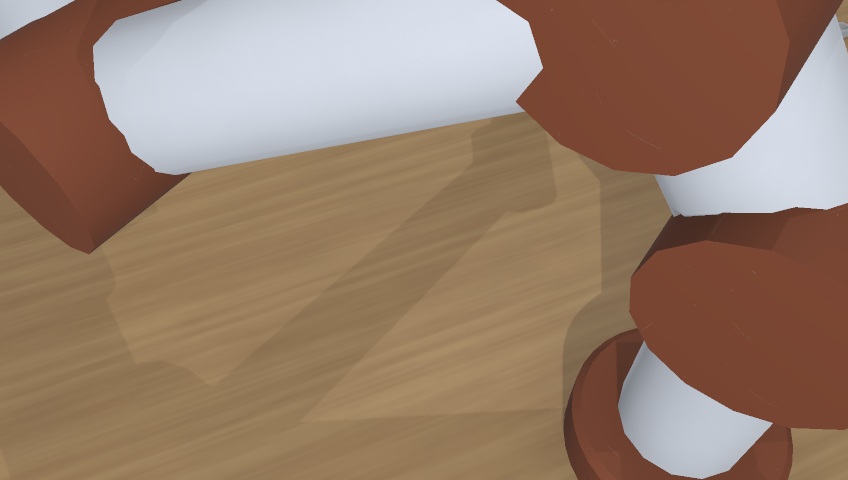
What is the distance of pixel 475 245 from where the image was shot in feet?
1.541

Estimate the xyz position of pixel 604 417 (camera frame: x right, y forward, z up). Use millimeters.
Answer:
(91, 359, -89)

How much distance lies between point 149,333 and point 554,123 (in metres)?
0.308

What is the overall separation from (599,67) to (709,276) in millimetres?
76

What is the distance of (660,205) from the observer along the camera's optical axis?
49.2cm

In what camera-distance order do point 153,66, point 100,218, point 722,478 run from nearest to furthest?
point 153,66
point 100,218
point 722,478

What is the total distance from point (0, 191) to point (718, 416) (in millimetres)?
477

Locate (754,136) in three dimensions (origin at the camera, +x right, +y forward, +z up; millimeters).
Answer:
(92, 199, 29)

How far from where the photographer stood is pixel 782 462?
1.131ft

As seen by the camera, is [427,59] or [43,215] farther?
[43,215]

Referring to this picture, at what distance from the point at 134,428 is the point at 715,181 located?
1.074ft

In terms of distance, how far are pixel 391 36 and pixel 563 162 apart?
1.061 ft

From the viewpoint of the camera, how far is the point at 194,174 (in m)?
0.508

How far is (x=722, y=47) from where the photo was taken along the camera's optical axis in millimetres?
168

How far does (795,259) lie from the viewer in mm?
197

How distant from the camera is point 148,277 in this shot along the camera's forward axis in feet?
1.488

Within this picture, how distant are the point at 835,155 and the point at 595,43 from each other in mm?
79

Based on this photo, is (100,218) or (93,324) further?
(93,324)

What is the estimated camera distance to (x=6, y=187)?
0.994 feet

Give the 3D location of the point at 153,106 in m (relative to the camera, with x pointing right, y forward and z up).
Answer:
(-0.095, 0.251, 0.047)

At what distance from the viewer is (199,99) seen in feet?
0.798

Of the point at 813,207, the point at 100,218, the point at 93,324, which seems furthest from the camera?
the point at 93,324

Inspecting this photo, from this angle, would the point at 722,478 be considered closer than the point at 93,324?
Yes
